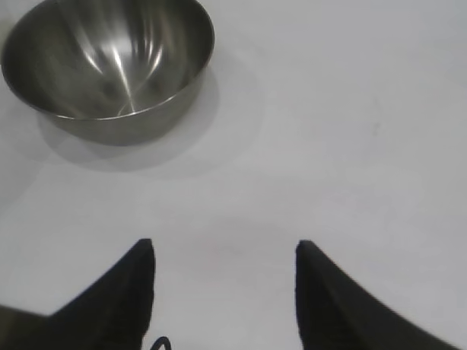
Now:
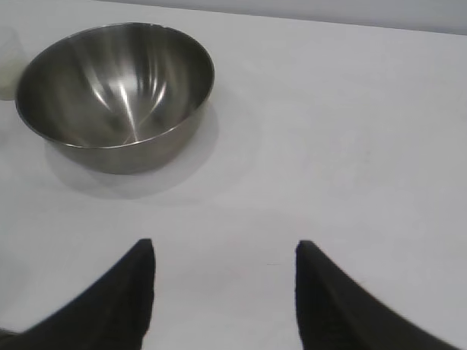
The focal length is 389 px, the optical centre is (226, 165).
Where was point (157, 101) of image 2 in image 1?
[154, 66]
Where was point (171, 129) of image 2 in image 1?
[169, 99]
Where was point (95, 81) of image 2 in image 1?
[86, 45]
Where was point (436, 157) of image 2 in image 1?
[447, 126]
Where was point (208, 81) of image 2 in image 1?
[208, 45]
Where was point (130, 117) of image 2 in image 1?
[125, 83]
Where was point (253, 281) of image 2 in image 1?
[257, 256]
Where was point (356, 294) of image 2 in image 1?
on the gripper
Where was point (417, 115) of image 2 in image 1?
[428, 80]
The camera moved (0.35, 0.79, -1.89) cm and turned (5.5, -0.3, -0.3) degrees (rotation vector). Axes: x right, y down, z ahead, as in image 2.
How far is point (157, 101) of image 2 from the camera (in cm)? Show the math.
Same point in image 1: (154, 66)
Lens distortion: small
Corrected for the turn = (154, 66) rotated by (-5.5, 0.3, 0.3) degrees = (158, 105)
Shift in y = 105 - 101 = 4 px, too small to triangulate
Estimated depth ≈ 49.9 cm
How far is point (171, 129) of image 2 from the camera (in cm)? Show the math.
Same point in image 1: (169, 99)
Lens distortion: small
Corrected for the turn = (169, 99) rotated by (-5.5, 0.3, 0.3) degrees = (172, 137)
Shift in y = 137 - 129 = 8 px, too small to triangulate
Estimated depth ≈ 36.6 cm
